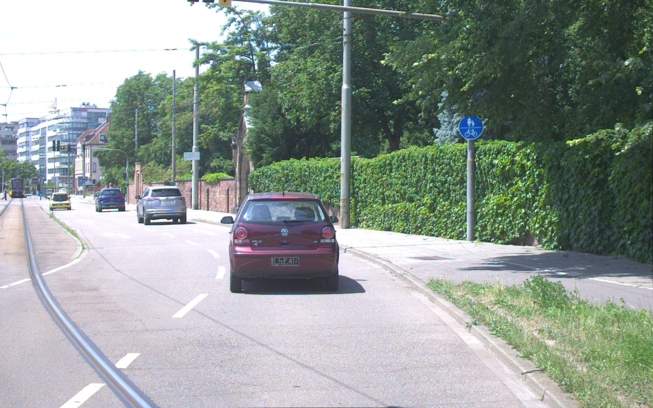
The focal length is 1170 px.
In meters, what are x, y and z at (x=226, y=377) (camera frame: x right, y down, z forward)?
(-0.84, 1.52, 10.03)

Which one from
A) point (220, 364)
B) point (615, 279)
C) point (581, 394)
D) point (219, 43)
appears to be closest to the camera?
point (581, 394)

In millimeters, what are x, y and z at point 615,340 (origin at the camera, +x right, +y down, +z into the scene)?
(2616, 1256, 10482)

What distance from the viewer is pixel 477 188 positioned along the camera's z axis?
2902cm

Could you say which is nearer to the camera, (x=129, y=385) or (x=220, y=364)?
(x=129, y=385)

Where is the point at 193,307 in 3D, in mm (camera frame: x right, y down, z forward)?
(-1741, 1420, 15447)

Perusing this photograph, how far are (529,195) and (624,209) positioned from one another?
4.22m

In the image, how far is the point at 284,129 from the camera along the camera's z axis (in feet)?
174

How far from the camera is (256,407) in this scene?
335 inches

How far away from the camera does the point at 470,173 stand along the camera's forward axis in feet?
96.2

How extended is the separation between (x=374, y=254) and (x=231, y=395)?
1627 cm

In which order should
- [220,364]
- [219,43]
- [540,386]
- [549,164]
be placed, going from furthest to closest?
[219,43], [549,164], [220,364], [540,386]

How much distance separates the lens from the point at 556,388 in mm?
8860

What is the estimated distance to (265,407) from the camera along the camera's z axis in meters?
8.55

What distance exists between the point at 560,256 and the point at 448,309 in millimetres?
8372

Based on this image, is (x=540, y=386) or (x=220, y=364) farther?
(x=220, y=364)

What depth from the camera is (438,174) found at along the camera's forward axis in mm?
31764

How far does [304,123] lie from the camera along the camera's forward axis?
51.7 metres

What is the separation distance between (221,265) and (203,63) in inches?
1438

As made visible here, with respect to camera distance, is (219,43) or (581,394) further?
(219,43)

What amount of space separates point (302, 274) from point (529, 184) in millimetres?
10896

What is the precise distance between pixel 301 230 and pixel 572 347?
6.33 meters

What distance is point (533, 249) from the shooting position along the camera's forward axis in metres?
25.5
